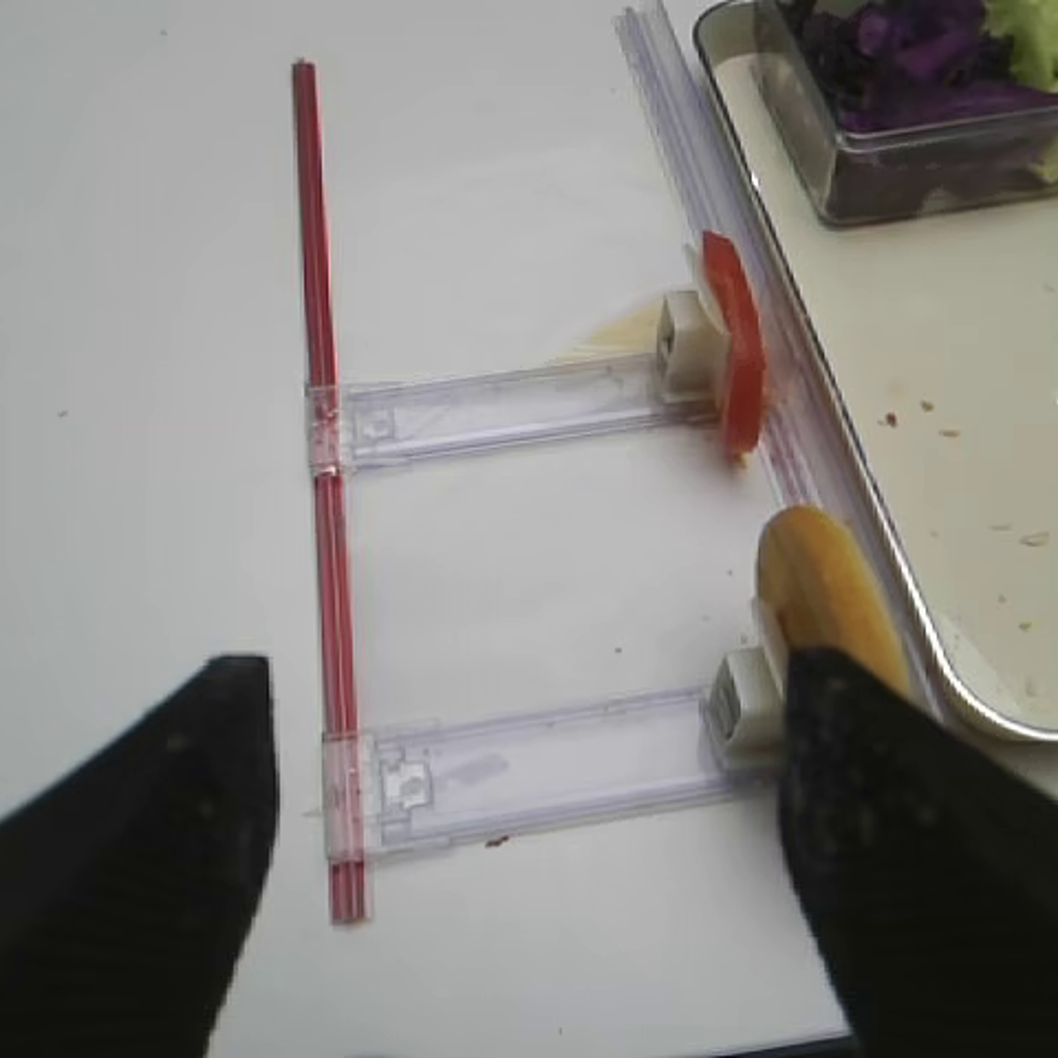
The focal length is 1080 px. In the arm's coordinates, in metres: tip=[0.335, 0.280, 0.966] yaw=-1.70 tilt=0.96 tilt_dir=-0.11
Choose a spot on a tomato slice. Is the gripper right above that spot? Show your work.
Tomato slice: pixel (743, 395)
Where the gripper would land: (543, 1011)
Gap right in the image ≈ 0.070 m
Gap up in the image ≈ 0.176 m
Image right, in the arm's axes = (cos(yaw), sin(yaw)) = (cos(-1.70), sin(-1.70)) = (-0.129, -0.992)
Image up, in the arm's axes = (-sin(yaw), cos(yaw)) = (0.992, -0.129)
Move = gap right * image right + gap up * image up = 0.070 * (-0.129, -0.992) + 0.176 * (0.992, -0.129) = (0.166, -0.092) m
New position = tip + move = (0.335, 0.280) + (0.166, -0.092) = (0.501, 0.188) m
Length of the move = sqrt(0.166^2 + (-0.092)^2) = 0.190 m
Lined up (within 0.02 m)? 0.190 >= 0.02, so no
